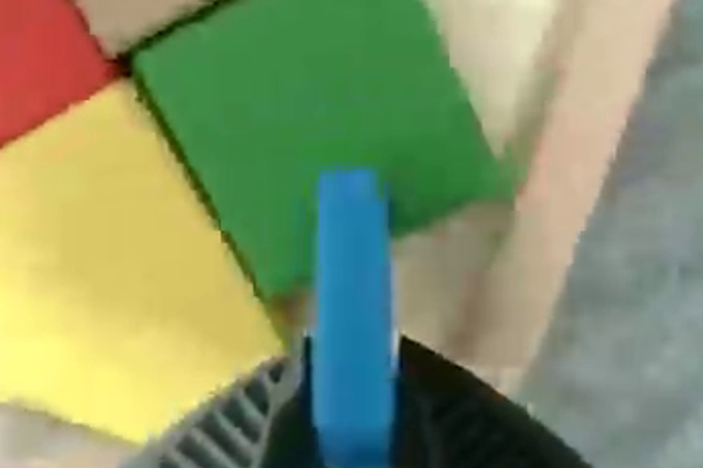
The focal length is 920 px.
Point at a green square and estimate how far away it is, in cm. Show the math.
Pixel: (327, 82)
Endpoints: (197, 189), (444, 53)
Size in the image = √((444 - 197)² + (189 - 53)²) = 282 px
Actual size ≈ 3.6 cm
Depth = focal length · actual size / size in the image = 920 · 3.6 / 282 = 11.7 cm
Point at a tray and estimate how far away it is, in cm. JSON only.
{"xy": [638, 3], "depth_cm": 11.2}
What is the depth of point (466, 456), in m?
0.107
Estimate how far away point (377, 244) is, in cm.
10.9
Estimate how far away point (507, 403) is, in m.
0.115
